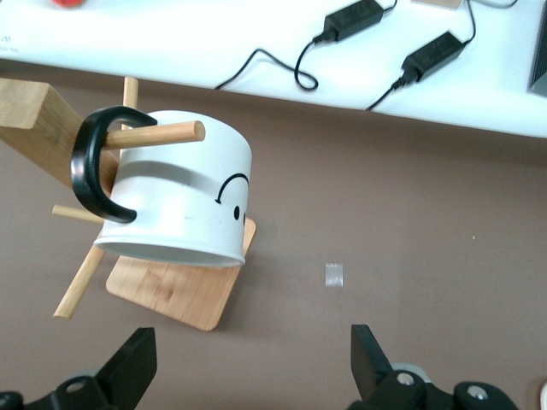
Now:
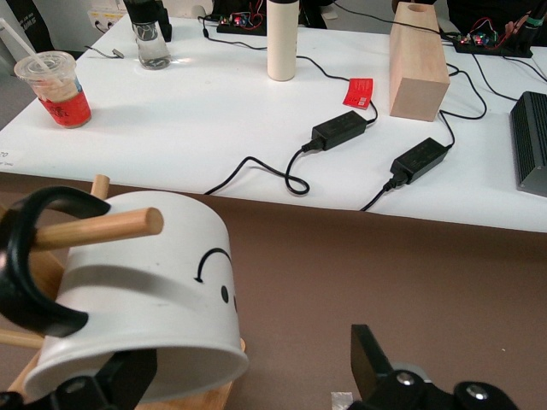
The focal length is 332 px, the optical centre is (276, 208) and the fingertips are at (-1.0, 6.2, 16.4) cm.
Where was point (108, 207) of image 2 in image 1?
[156, 121]
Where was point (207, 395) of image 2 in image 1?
[224, 267]
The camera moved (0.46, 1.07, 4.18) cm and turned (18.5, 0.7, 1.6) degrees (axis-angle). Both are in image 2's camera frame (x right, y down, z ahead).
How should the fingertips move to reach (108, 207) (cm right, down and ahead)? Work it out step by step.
Same point in image 1: (156, 121)
Lens distortion: small
Without the rotation = (156, 121) rotated by (-18.5, -0.7, -1.6) degrees = (154, 233)
Disparity in x = 154 − 108 = 46 px
Pixels from centre = 154 − 276 = -122 px
Depth = (focal length × move right − pixels from centre × move ahead) ÷ disparity = (332 × 0.46 − (-122) × 4.18) ÷ 46 = (152.72 − (-509.96)) ÷ 46 = 662.68 ÷ 46 = 14.4 cm
Right of the camera = (x − centre x) × depth ÷ focal length = (108 − 276) × 14.4 ÷ 332 = -7.3 cm
Down from the camera = (y − centre y) × depth ÷ focal length = (207 − 208) × 14.4 ÷ 332 = 0.0 cm
Offset = (right, down, depth) − fingertips = (-7.3, 0.0, 14.4) − (-1.0, 6.2, 16.4) = (-6.3, -6.2, -2.0) cm
Would closing now pinch that exact spot? no
